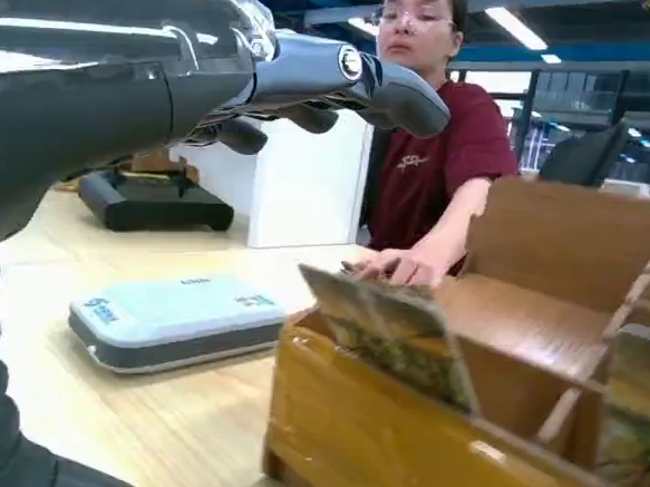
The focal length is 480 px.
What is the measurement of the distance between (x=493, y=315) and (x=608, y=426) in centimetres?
11.9

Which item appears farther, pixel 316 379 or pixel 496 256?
pixel 496 256

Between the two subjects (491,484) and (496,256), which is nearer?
(491,484)

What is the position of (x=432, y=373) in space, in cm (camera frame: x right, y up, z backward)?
(3.1, -3.8, -13.9)

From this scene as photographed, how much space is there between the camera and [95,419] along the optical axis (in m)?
0.22

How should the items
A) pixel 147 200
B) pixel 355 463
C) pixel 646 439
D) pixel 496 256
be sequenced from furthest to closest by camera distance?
pixel 147 200 > pixel 496 256 > pixel 355 463 > pixel 646 439

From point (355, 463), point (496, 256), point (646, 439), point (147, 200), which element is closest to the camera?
point (646, 439)

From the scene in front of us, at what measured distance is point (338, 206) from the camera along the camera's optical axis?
0.70 meters

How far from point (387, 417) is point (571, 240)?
155 mm

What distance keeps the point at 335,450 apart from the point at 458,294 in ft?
0.41

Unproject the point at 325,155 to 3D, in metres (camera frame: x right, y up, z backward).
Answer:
(0.000, 0.122, -0.662)

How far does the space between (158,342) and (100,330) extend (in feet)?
0.10

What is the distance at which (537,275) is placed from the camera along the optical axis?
25.9cm

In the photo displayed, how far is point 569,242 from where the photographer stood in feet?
0.81

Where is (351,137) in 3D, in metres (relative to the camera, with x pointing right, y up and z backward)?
(0.038, 0.152, -0.687)

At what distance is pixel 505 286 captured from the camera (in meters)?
0.27

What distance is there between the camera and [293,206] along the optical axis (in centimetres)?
64.4

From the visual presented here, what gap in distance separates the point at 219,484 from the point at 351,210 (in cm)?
56.0

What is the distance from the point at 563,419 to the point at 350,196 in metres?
0.59

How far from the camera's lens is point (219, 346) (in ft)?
0.94

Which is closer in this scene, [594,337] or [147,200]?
[594,337]

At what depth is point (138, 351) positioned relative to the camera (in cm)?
25.2

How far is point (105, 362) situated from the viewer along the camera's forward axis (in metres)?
0.25
